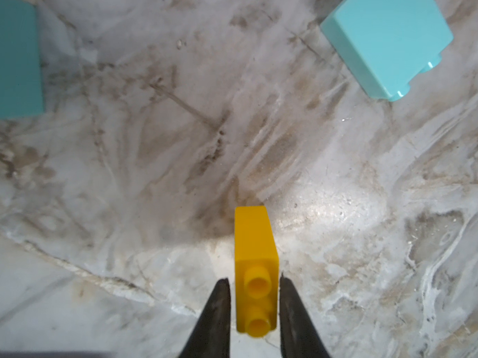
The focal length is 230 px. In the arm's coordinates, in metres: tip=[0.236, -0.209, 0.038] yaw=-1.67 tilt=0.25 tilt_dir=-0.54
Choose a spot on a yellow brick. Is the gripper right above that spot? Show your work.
Yellow brick: at (256, 257)
Going straight down, the gripper lands at: (256, 290)
Gap right in the image ≈ 0.000 m
Gap up in the image ≈ 0.020 m
Image right, in the arm's axes = (cos(yaw), sin(yaw)) = (cos(-1.67), sin(-1.67)) = (-0.099, -0.995)
Image up, in the arm's axes = (-sin(yaw), cos(yaw)) = (0.995, -0.099)
Move = gap right × image right + gap up × image up = 0.000 × (-0.099, -0.995) + 0.020 × (0.995, -0.099) = (0.020, -0.002) m
New position = tip + move = (0.236, -0.209) + (0.020, -0.002) = (0.256, -0.211) m
Length of the move = √(0.020² + (-0.002)²) = 0.02010 m
Lined up (within 0.02 m)? 0.02010 ≥ 0.02, so no
